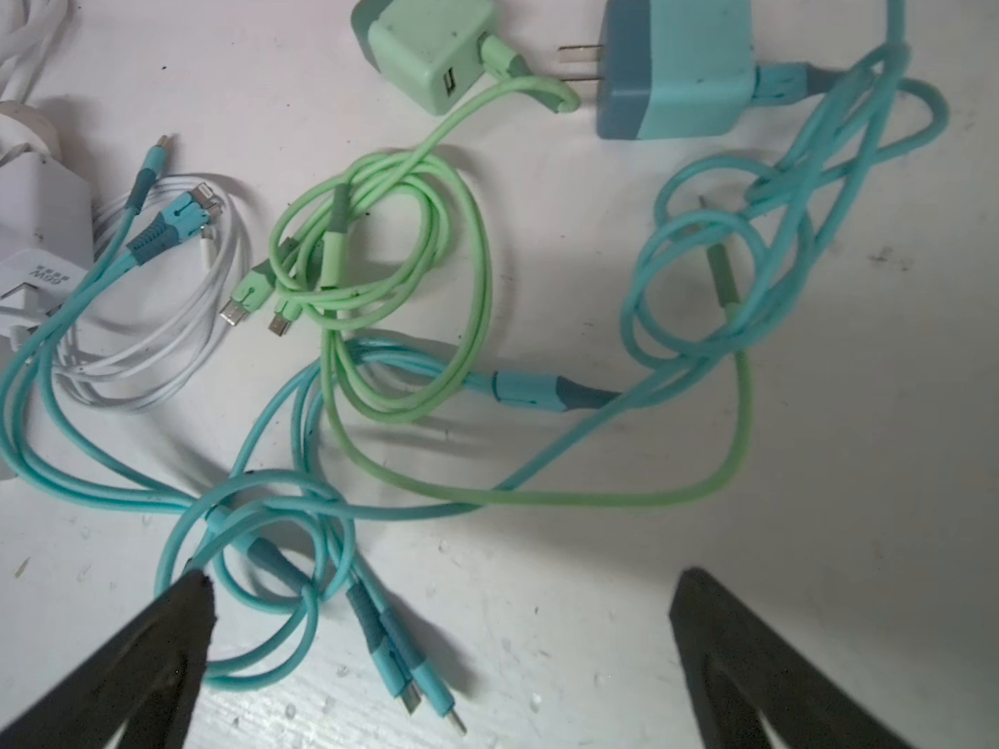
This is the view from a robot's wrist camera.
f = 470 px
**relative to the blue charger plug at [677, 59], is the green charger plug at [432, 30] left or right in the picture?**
Left

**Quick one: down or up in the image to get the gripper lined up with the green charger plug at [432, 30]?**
Up

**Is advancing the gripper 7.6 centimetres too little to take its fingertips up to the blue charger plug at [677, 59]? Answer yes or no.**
Yes

